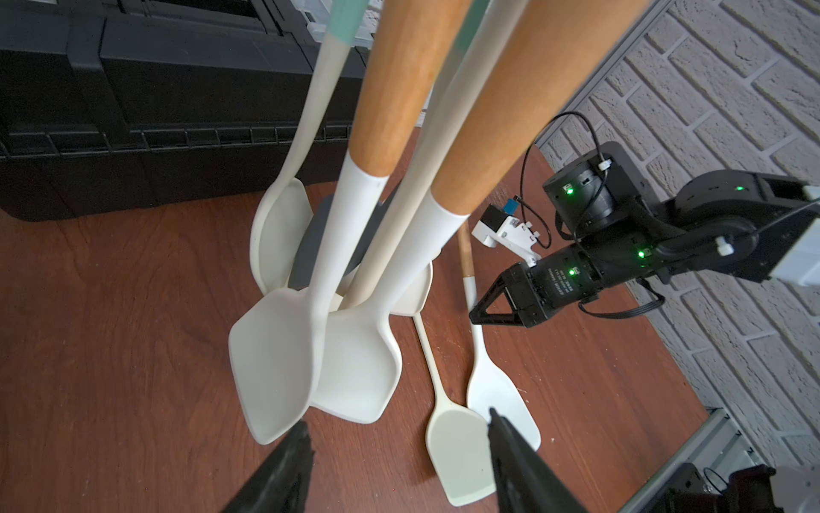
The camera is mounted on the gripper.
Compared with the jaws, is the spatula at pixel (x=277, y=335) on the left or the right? left
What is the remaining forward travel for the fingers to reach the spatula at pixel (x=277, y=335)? about 10.3 centimeters
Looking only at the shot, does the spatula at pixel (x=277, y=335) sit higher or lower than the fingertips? higher
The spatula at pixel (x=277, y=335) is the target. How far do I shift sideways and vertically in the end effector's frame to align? 9.2 centimeters to the left, 5.0 centimeters down
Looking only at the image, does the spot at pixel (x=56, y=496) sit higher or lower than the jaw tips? lower
